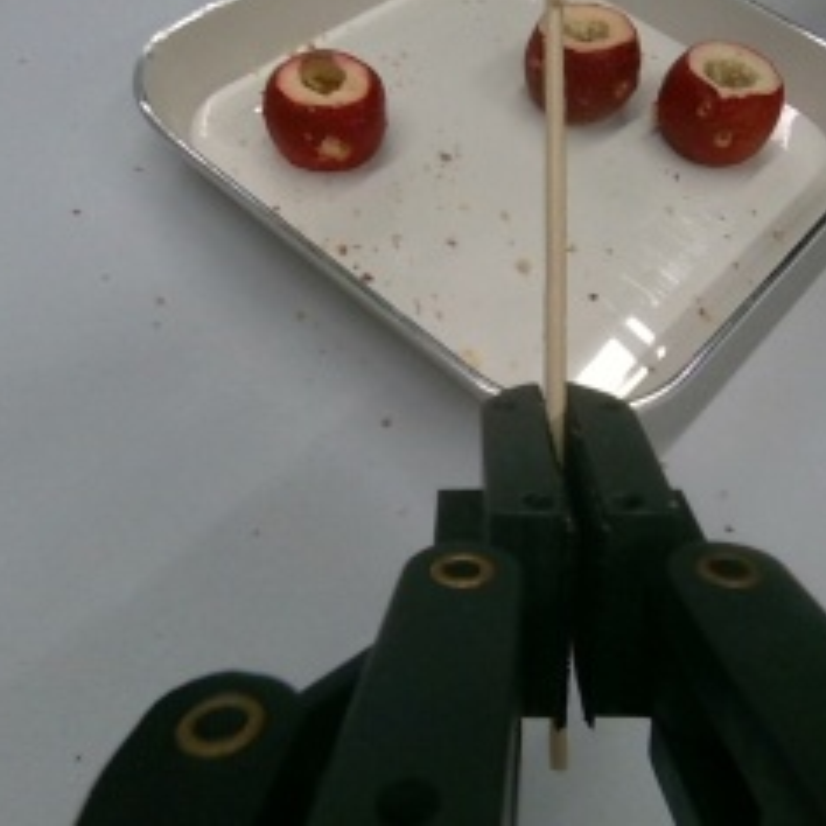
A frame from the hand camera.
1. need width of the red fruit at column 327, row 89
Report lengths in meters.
0.027 meters
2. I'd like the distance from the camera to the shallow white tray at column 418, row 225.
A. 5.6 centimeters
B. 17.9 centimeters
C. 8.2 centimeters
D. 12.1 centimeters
B
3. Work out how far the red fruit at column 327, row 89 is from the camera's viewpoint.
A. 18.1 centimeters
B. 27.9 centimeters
A
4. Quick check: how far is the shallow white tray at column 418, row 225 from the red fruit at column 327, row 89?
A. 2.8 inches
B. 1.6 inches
B
